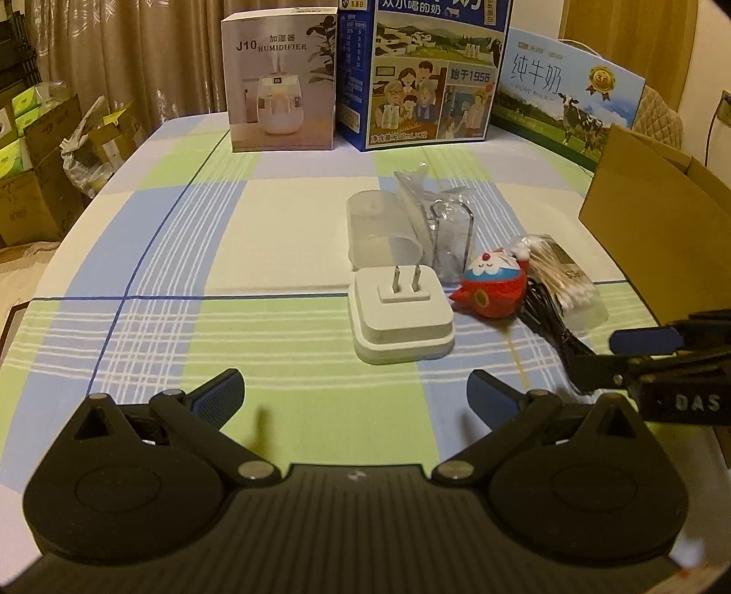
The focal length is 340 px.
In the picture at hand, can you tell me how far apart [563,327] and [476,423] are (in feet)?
0.322

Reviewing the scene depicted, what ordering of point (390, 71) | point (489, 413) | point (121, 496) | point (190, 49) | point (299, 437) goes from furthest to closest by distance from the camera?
point (190, 49), point (390, 71), point (299, 437), point (489, 413), point (121, 496)

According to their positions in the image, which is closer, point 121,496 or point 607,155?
point 121,496

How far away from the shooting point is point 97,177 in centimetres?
71.8

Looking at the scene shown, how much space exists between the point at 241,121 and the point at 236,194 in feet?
0.397

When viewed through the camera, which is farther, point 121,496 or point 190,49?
point 190,49

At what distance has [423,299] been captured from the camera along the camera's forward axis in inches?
8.22

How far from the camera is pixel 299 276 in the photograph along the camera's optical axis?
0.847 feet

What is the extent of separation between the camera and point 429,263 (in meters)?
0.253

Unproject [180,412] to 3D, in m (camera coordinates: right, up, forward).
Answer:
(-0.048, -0.034, 0.080)

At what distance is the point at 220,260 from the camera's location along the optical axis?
26.6 centimetres

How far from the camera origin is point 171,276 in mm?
251

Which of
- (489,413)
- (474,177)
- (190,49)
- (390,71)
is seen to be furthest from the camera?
(190,49)

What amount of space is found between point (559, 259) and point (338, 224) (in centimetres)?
19.6

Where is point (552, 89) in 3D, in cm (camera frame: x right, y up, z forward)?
(33.4, 34.3, 44.0)

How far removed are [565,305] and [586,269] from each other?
0.102m

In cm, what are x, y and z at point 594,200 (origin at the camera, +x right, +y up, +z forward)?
(27.5, 10.3, 31.5)

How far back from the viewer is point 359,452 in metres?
0.167

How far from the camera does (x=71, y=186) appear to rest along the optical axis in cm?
77.0

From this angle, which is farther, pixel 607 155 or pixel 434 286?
pixel 607 155

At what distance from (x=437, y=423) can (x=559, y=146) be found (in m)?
0.550

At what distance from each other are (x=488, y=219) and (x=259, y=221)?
22.6 centimetres

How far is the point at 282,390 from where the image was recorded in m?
0.192
